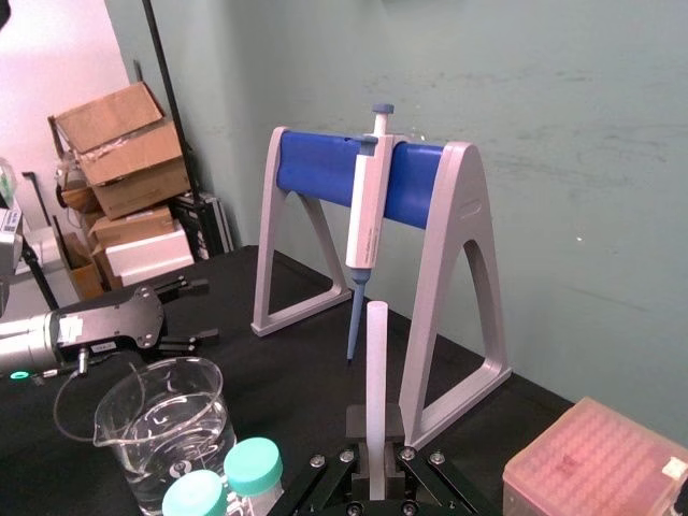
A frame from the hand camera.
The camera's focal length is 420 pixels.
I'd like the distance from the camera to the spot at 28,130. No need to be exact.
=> 208cm
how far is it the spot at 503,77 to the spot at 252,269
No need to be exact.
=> 54cm
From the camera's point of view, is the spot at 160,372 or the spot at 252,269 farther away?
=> the spot at 252,269
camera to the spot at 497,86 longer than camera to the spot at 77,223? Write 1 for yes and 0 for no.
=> 0
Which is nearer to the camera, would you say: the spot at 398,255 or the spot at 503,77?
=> the spot at 503,77
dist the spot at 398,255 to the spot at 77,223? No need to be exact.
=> 195cm
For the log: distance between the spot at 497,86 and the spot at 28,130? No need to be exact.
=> 234cm
